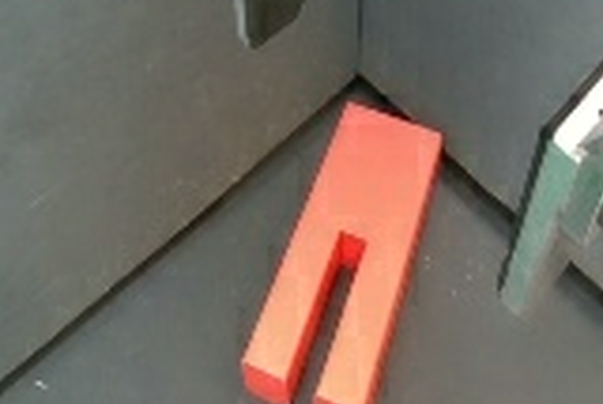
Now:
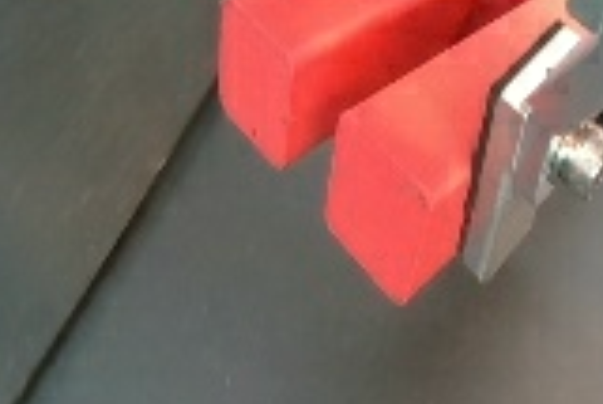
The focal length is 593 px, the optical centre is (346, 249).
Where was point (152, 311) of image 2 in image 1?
[201, 277]
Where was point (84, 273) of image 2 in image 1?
[165, 233]
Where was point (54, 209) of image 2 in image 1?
[156, 184]
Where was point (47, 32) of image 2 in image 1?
[180, 66]
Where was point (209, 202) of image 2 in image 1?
[263, 218]
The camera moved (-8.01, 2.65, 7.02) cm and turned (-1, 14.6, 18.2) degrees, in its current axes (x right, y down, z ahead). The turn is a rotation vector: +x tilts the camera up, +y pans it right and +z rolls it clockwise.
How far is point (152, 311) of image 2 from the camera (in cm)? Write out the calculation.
Match in image 1: (201, 277)
Lens distortion: small, but non-square pixels can throw off triangulation
Depth ≈ 24.1 cm
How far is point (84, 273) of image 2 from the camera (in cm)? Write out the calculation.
Match in image 1: (165, 233)
Lens distortion: small
Corrected for the turn = (165, 233) rotated by (1, -14.6, -18.2) degrees = (-13, 310)
Disparity in x = -13 - 84 = -97 px
Pixels from centre = -13 - 346 = -359 px
Depth = (focal length * move right - pixels from centre * move ahead) / disparity = (593 * (-8.01) - (-359) * 7.02) / (-97) = (-4749.93 - (-2520.18)) / (-97) = -2229.75 / (-97) = 23.0 cm
